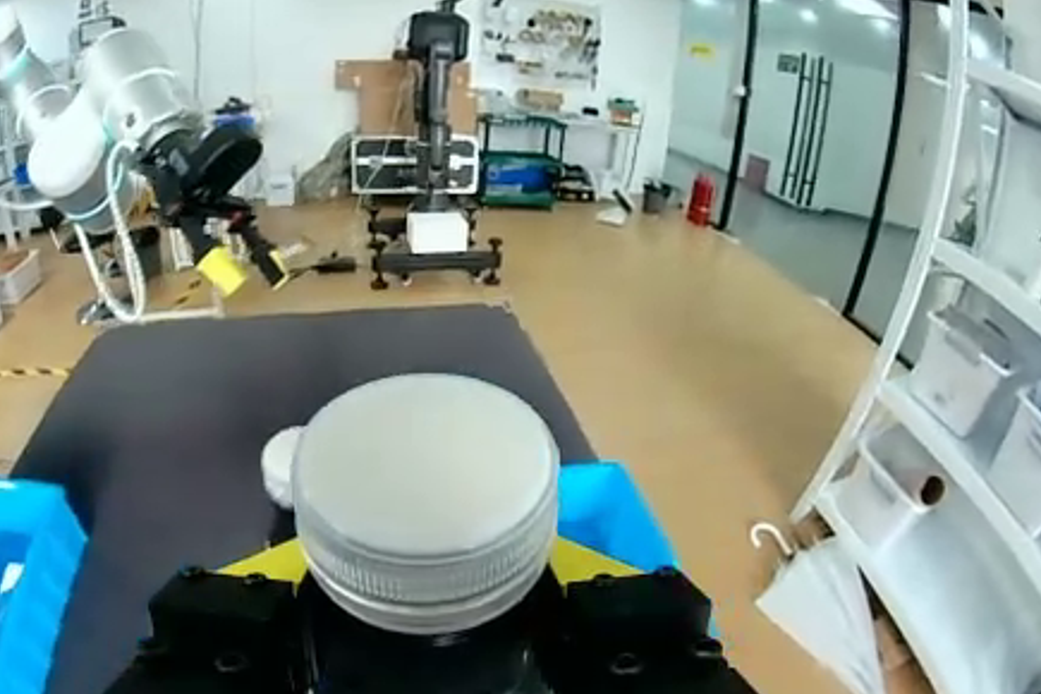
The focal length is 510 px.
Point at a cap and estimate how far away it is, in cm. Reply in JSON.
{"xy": [451, 470], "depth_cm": 8.1}
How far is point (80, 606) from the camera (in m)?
0.31
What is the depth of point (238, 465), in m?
0.49
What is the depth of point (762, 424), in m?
1.80
